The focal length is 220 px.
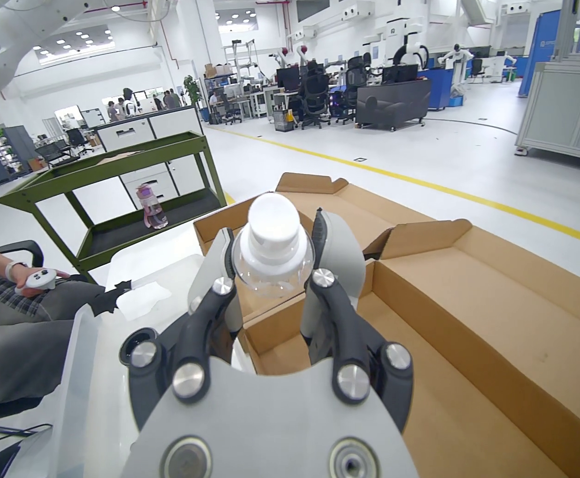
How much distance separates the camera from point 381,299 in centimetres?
35.1

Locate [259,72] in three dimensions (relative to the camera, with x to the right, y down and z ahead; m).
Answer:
(-0.841, -4.534, 5.683)

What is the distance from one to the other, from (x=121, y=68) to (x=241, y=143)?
498.6cm

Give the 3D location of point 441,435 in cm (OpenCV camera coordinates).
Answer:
(15.6, 20.2, 21.7)

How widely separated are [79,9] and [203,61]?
8.733 feet

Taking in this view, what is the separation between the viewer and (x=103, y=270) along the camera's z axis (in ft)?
4.746

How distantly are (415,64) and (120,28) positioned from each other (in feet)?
24.479

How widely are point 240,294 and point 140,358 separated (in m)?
0.342

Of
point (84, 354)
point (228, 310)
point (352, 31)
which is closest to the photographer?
point (228, 310)

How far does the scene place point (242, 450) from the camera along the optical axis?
0.154 feet

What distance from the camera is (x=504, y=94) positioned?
4.886 meters

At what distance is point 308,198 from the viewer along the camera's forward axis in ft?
1.819

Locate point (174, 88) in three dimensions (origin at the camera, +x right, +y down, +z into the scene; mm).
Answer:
(-3332, -4308, 5845)

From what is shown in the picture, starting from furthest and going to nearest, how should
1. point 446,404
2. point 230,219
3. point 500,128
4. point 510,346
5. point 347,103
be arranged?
point 347,103 > point 500,128 > point 230,219 > point 446,404 > point 510,346

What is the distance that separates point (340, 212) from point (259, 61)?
7495 mm

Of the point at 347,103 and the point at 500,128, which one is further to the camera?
the point at 347,103

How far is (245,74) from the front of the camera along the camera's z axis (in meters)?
5.845

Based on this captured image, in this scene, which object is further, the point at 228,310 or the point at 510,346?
the point at 510,346

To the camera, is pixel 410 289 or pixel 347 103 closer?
pixel 410 289

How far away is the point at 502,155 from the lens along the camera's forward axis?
7.014 ft

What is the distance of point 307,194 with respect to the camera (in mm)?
594

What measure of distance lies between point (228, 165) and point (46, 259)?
2.160 m

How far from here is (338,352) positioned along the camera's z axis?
0.067m
